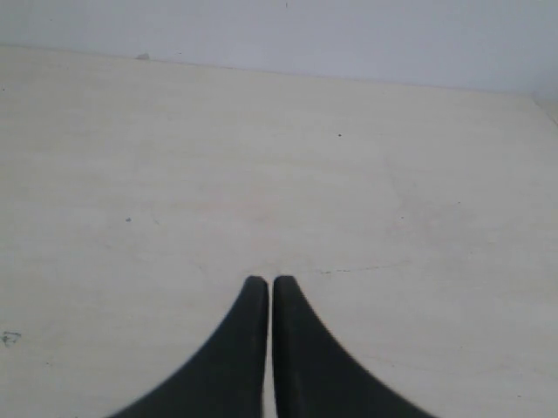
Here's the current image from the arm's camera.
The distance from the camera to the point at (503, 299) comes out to three hundred thirty-six millimetres.
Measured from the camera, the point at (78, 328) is two hundred eighty-five millimetres away.
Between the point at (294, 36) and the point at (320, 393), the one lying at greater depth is the point at (294, 36).
